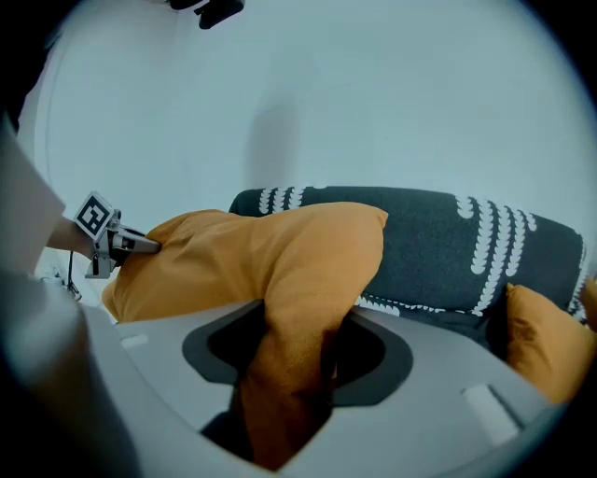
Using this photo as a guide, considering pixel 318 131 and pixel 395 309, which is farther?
pixel 318 131

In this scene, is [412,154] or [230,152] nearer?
[412,154]

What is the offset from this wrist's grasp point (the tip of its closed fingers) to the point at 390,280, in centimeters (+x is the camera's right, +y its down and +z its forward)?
(24.1, 7.3, 21.0)

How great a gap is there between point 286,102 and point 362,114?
24.5 cm

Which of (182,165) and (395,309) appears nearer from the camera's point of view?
(395,309)

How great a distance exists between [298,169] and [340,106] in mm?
230

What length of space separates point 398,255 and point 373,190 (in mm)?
174

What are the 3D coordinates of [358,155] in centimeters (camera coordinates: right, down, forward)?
(16.1, -20.9, 34.1)

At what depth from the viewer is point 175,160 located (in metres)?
0.78

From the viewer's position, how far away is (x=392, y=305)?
0.31 metres

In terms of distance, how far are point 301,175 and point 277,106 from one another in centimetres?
25.9

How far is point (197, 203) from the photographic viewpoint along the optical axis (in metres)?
0.91

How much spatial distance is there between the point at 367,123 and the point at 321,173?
7.52 inches

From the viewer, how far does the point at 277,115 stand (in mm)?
393

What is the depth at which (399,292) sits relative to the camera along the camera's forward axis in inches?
12.10

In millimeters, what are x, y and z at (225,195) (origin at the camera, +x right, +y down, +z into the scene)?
(-399, -194, 691)

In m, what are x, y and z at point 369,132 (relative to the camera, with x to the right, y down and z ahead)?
(0.183, -0.261, 0.301)

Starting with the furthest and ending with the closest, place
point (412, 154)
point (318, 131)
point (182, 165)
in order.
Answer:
point (182, 165) > point (318, 131) > point (412, 154)

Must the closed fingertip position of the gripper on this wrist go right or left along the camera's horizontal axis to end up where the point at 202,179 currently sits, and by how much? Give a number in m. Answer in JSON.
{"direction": "left", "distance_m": 0.602}

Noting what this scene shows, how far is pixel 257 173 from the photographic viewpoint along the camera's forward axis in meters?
0.53

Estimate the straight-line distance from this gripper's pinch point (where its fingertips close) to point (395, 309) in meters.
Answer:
0.35

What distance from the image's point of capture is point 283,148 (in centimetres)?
43.9

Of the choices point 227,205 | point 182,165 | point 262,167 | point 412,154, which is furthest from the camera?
point 182,165

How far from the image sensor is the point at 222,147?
0.57 meters

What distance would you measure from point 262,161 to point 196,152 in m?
0.58

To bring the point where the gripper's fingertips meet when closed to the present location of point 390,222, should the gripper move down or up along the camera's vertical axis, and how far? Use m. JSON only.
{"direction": "up", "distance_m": 0.075}

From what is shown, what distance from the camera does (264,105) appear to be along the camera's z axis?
0.40 m
